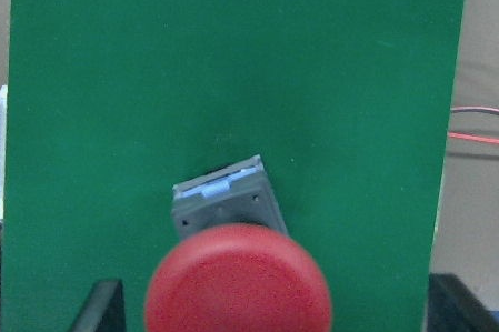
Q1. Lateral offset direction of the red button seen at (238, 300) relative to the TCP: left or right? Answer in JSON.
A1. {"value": "left"}

